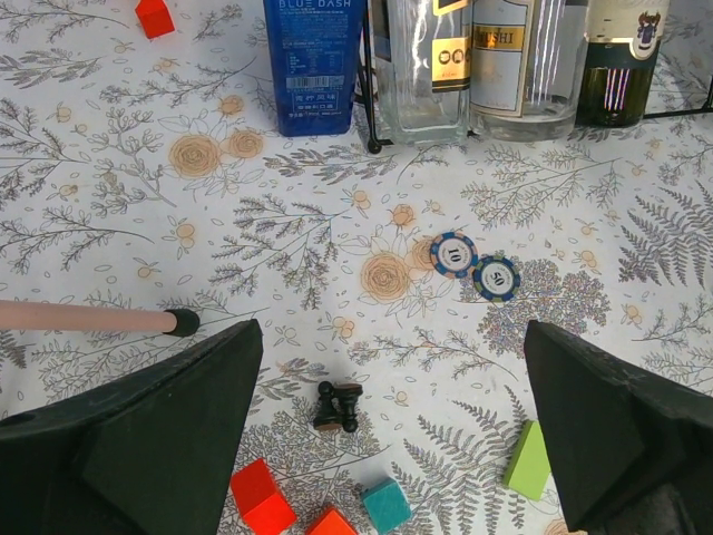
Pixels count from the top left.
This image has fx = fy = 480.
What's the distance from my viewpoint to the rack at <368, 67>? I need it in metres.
0.365
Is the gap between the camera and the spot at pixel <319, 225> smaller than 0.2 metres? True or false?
False
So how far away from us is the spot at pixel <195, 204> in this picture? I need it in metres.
0.386
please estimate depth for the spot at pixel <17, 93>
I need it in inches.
15.9
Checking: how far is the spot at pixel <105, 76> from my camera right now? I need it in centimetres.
41.6
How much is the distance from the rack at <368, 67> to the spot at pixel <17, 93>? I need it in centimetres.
28.1
